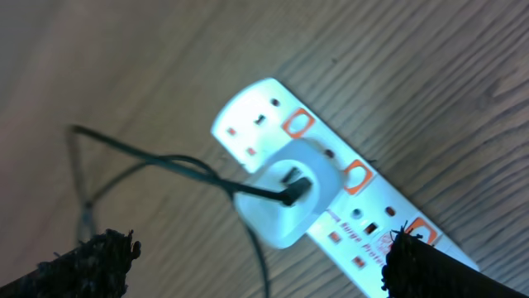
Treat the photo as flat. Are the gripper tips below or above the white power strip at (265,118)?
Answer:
below
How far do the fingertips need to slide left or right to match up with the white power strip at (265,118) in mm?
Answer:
right by 2mm
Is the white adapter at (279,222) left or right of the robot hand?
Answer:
right
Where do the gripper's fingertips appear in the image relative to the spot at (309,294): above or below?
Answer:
above
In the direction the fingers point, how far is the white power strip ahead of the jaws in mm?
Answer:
120mm
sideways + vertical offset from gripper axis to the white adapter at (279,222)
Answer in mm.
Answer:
right by 11mm / down by 40mm
